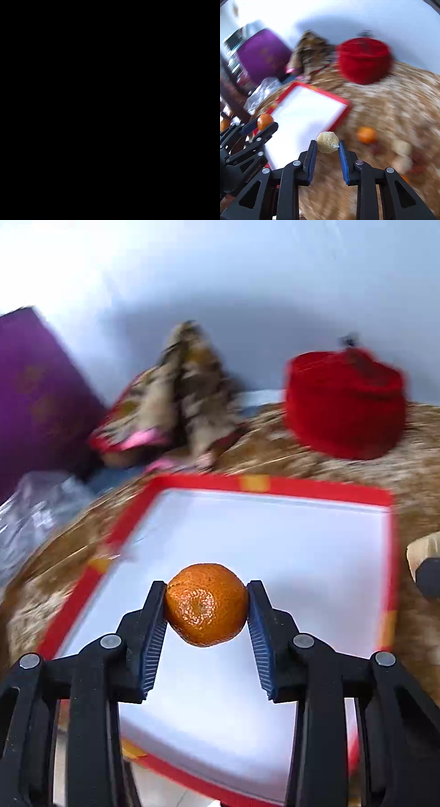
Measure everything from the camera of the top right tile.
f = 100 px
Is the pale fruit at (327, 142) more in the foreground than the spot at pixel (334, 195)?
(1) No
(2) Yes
(2) Yes
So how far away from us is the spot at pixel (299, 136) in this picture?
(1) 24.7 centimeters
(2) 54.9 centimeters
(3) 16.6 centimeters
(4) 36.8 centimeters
(1) 24.7 centimeters
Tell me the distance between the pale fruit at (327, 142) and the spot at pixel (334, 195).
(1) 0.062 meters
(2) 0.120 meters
(2) 0.120 meters
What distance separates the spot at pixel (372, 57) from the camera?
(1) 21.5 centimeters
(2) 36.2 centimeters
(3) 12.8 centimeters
(1) 21.5 centimeters
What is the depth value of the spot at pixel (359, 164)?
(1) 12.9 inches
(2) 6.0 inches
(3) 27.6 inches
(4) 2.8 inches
(4) 2.8 inches
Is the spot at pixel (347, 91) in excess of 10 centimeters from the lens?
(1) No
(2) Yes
(2) Yes
